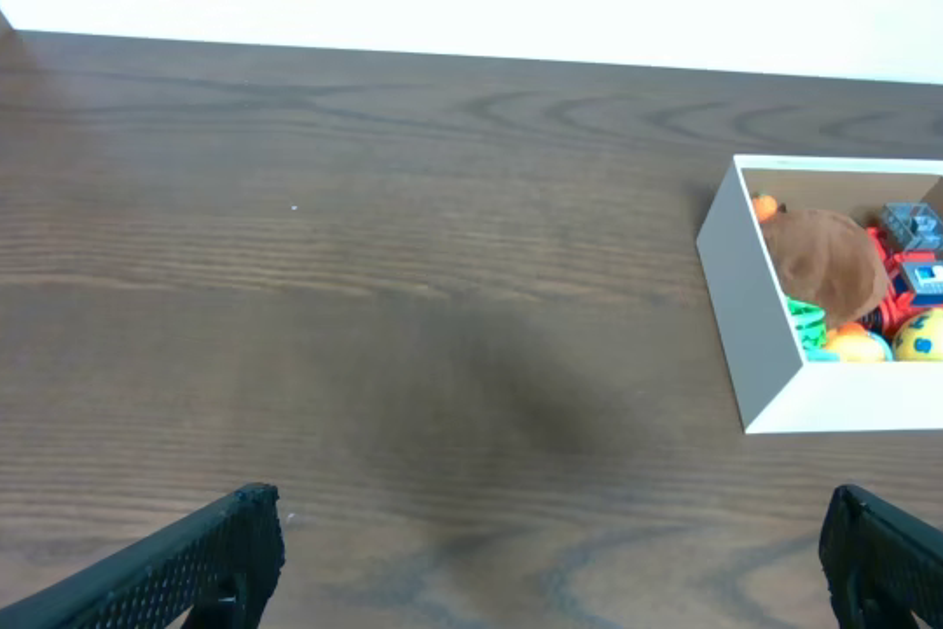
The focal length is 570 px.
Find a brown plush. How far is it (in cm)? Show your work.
Location: (825, 255)
Edge pixels: (803, 211), (852, 320)
Size in the image = √((852 - 803)² + (320 - 211)²) = 120 px
Physical size ≈ 8.8 cm
Depth = focal length · physical size / size in the image = 570 · 8.8 / 120 = 41.8 cm
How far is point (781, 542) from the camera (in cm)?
37.3
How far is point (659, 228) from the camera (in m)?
0.524
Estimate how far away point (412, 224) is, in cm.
50.4
